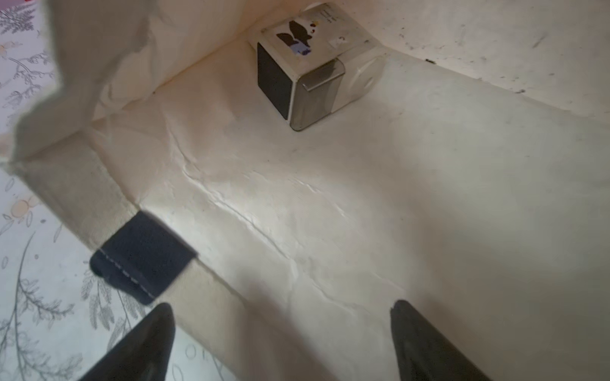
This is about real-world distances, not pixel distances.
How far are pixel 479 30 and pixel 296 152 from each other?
156 millimetres

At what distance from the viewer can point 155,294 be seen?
125 mm

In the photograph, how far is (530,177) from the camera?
0.183 metres

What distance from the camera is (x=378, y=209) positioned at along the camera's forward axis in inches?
6.38

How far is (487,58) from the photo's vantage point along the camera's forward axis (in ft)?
0.658

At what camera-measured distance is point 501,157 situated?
188 mm

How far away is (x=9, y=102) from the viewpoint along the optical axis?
19.9cm

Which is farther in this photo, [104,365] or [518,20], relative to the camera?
[518,20]

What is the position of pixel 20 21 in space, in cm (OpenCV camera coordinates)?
(-31.9, -17.7, 24.4)

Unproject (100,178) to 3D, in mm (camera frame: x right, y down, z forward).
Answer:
(-102, -6, 116)

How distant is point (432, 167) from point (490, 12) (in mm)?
106

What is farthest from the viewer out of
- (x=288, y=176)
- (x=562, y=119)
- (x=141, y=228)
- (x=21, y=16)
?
(x=21, y=16)

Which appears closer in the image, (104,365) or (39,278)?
(104,365)

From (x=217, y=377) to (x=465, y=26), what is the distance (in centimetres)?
26.7

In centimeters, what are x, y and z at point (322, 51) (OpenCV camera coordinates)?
(1.1, -8.7, 16.7)

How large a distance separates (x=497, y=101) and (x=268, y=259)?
0.667 feet

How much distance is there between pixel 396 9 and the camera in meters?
0.203

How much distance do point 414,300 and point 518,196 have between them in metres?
0.095

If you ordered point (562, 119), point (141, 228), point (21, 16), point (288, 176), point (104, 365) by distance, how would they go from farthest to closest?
point (21, 16) → point (562, 119) → point (288, 176) → point (141, 228) → point (104, 365)

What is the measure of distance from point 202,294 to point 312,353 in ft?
0.211

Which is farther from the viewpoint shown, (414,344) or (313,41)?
(313,41)

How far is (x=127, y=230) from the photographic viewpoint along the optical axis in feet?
0.421

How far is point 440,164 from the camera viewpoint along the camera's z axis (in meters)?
0.181
